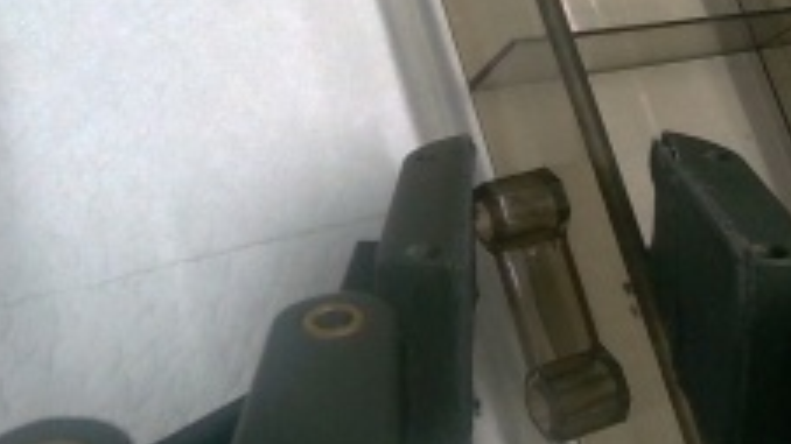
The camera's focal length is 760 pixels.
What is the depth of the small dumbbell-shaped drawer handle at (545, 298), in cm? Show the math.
True span ≈ 3.1 cm
Edges: (506, 176), (589, 432)
Apparent span = √((589 - 506)² + (432 - 176)²) = 269 px
Depth = focal length × true span / apparent span = 760 × 3.1 / 269 = 8.8 cm
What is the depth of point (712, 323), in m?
0.077
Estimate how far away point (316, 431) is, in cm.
5.5
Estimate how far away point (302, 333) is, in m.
0.065
